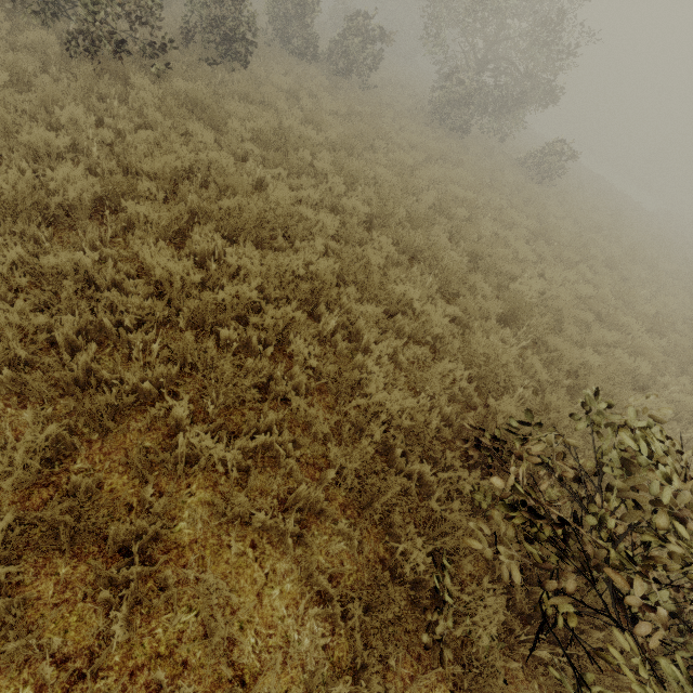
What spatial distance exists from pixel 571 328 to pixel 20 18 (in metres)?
13.3

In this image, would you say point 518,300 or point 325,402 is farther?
point 518,300

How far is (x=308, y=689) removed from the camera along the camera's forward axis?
8.29 feet

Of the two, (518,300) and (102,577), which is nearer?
(102,577)

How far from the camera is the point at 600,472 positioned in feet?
9.55

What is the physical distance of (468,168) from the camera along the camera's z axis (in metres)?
14.5

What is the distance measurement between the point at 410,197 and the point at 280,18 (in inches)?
536

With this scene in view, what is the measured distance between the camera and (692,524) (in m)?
2.32

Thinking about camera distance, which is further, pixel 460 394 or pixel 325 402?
pixel 460 394

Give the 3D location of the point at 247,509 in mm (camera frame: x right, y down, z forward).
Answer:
(-848, 1395, 2967)

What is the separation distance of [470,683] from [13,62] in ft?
35.1

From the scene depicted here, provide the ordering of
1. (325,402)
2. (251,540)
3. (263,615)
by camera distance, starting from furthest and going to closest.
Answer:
(325,402) > (251,540) > (263,615)

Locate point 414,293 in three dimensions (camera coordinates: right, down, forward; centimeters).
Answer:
(114, -88, 581)

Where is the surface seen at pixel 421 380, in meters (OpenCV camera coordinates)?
(1.06, 0.48, 4.89)

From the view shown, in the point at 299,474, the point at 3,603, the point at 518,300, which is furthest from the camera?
the point at 518,300

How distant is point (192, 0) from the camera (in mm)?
10391

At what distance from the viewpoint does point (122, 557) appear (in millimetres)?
2652

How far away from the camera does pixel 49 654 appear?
220 centimetres

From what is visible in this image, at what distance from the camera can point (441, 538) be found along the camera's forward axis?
3428 mm

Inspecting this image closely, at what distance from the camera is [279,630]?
2.71 meters

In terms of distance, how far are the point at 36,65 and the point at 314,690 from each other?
10.4 meters

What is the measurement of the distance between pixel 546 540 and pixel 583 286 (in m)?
8.36

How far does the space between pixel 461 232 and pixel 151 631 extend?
902 cm
